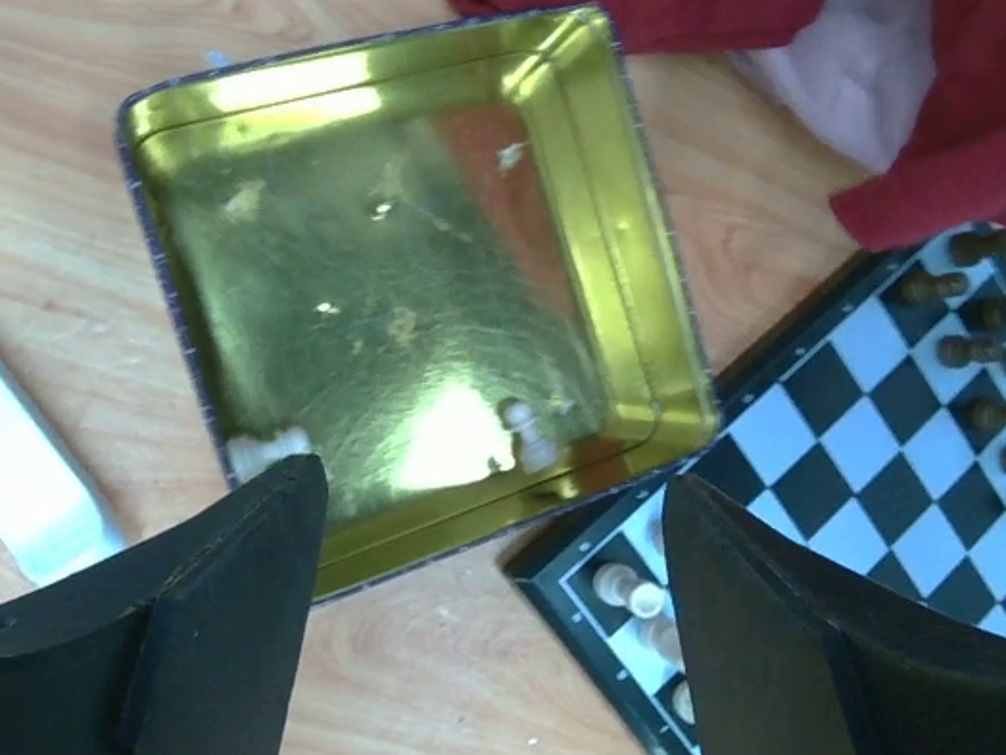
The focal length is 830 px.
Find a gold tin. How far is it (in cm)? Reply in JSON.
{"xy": [398, 200], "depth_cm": 32.3}
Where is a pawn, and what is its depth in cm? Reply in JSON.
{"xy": [924, 287], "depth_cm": 37.0}
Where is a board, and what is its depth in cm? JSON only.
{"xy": [849, 456], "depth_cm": 36.7}
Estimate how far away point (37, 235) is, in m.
0.286
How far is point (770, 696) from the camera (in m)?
0.091
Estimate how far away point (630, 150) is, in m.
0.302
